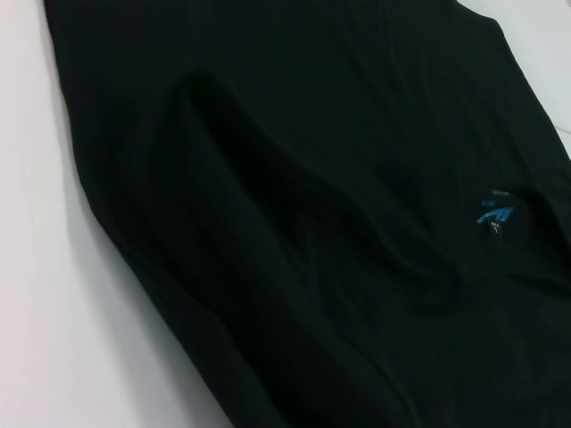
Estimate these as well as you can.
Query: Which has more distance from the camera: the point at (168, 230) or the black shirt near (313, 223)?
Result: The black shirt near (313, 223) is further away.
Query: What's the depth to the point at (178, 150) in mm? Roughly is fine.
Result: That's 231 mm.
Query: depth of the point at (130, 167)
(Unit: mm) Roughly is fine.
Result: I'd say 218 mm.
